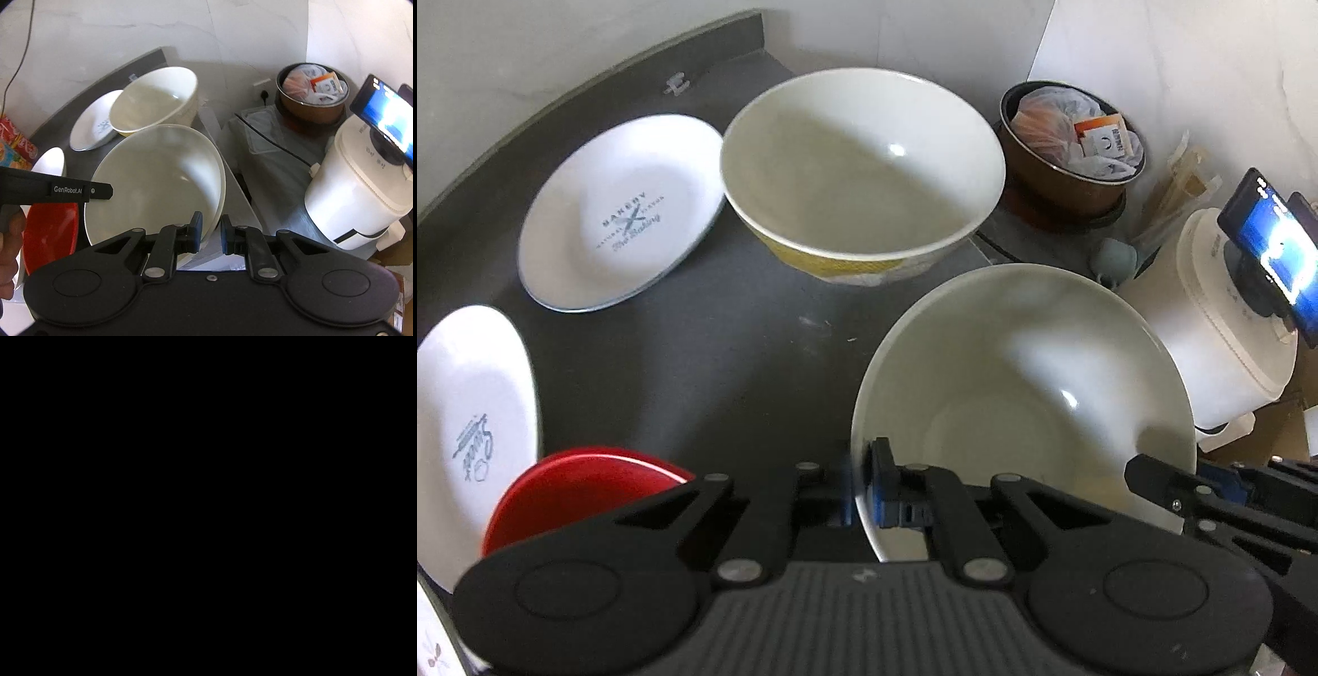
From the camera's point of view, which is nearer: the large white bowl near (154, 181) or the spot at pixel (252, 249)? Answer in JSON.
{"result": "spot at pixel (252, 249)"}
Are the camera and the spot at pixel (78, 36) separated by more than 200 millimeters? Answer in JSON.
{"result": true}
Depth to the white appliance near (360, 181), please. Use mm. Answer in JSON.
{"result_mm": 215}
how far is the large white bowl near (154, 181) from the white appliance near (360, 181) in real life
Use mm. Answer in JSON.
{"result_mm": 278}
camera to the spot at pixel (377, 177) distance pls
Use mm. Answer in JSON.
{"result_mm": 202}
depth check: the spot at pixel (273, 40) beyond the spot at pixel (186, 175)? Answer in JSON.
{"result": true}
What is the true 3D distance from the spot at pixel (252, 249) to the spot at pixel (157, 227), in mm? Answer in JSON.
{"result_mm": 148}
